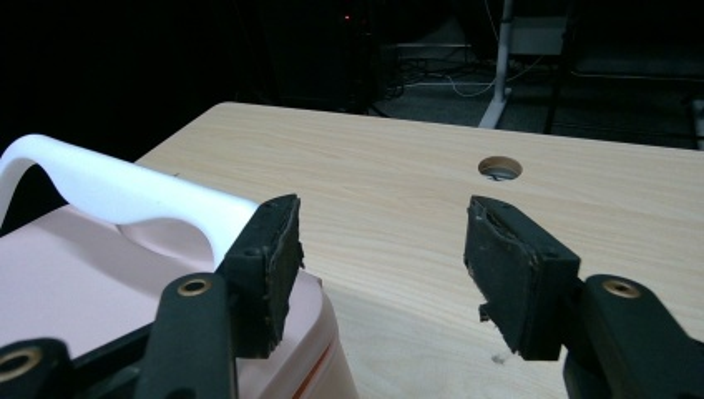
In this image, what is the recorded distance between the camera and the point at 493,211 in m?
0.087

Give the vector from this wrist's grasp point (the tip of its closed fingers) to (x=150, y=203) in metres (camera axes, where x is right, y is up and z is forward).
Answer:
(-0.105, 0.004, 0.060)

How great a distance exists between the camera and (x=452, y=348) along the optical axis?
0.931 feet

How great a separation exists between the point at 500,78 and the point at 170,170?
148.5 centimetres

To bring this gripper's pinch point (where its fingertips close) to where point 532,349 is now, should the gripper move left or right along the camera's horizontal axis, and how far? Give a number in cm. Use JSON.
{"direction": "right", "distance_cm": 2.8}

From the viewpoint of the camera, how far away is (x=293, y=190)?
0.466 metres

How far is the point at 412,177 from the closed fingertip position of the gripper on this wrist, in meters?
0.344

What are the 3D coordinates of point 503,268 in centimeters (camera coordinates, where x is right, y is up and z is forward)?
(3.4, -1.5, 7.9)

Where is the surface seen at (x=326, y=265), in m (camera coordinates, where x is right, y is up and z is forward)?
(-0.025, -0.067, 0.366)

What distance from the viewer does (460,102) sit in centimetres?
177.7

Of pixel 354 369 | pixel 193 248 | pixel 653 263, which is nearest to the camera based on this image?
pixel 193 248

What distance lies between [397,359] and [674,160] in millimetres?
379

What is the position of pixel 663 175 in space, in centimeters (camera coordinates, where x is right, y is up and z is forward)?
(33.2, 2.5, 38.1)

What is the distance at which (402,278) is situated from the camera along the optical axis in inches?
13.40

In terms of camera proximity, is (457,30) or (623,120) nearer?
(623,120)

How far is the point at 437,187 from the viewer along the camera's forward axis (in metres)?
0.427

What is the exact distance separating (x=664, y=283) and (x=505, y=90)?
1.618 metres

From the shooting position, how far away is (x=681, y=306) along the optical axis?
0.278 metres

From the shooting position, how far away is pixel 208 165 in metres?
0.546

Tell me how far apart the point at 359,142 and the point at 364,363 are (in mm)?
320

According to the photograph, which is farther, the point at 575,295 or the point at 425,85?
the point at 425,85

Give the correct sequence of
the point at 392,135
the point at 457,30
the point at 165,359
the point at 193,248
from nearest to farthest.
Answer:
the point at 165,359
the point at 193,248
the point at 392,135
the point at 457,30

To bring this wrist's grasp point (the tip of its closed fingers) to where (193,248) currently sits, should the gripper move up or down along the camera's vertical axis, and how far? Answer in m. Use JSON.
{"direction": "down", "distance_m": 0.020}

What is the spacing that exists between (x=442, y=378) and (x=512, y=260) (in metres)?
0.230

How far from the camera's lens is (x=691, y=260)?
12.03 inches

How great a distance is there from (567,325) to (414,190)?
364mm

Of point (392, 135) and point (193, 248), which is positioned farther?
point (392, 135)
